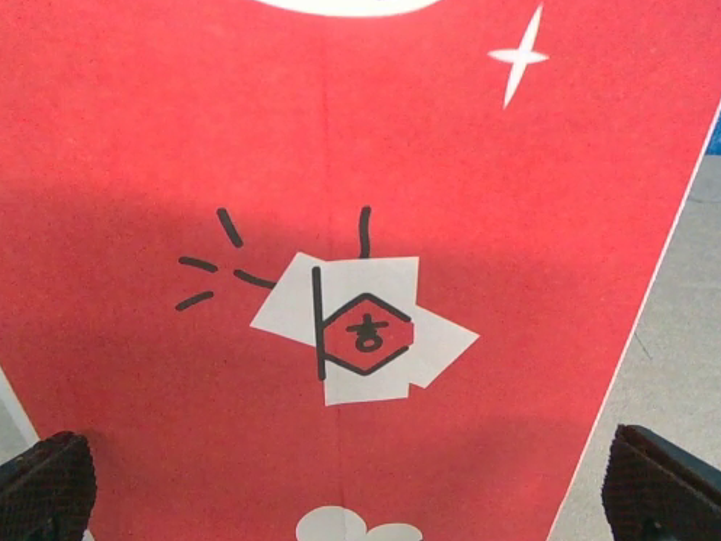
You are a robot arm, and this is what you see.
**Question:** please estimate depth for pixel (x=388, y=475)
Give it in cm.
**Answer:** 12.0 centimetres.

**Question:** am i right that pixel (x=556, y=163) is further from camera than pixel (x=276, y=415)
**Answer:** Nope.

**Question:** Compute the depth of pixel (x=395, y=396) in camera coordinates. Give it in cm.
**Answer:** 10.7 centimetres.

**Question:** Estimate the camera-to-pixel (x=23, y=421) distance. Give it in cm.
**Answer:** 9.5 centimetres.

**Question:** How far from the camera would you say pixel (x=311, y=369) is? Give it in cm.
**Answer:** 9.9 centimetres.

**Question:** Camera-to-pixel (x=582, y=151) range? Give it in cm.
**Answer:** 8.2 centimetres.

